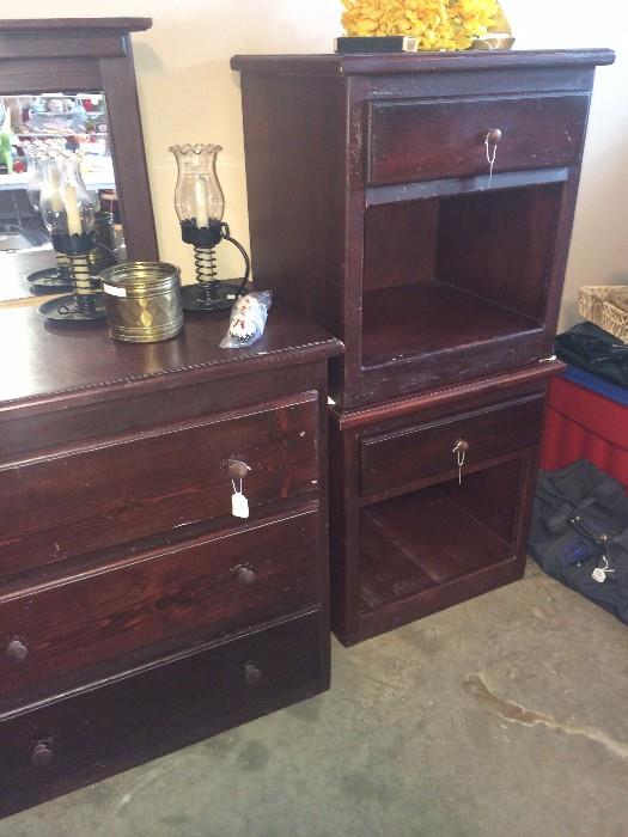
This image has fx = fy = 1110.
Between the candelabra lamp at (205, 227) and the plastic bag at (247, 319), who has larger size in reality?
the candelabra lamp
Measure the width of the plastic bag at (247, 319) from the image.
0.07 m
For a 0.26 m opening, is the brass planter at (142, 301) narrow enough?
yes
